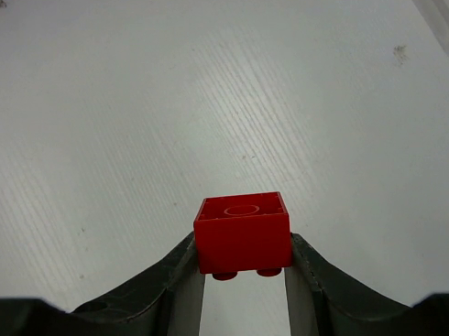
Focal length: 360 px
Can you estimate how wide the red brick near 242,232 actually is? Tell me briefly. The red brick near 242,232: about 31 millimetres.
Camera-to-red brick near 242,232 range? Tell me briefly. The red brick near 242,232 sits about 119 millimetres away.
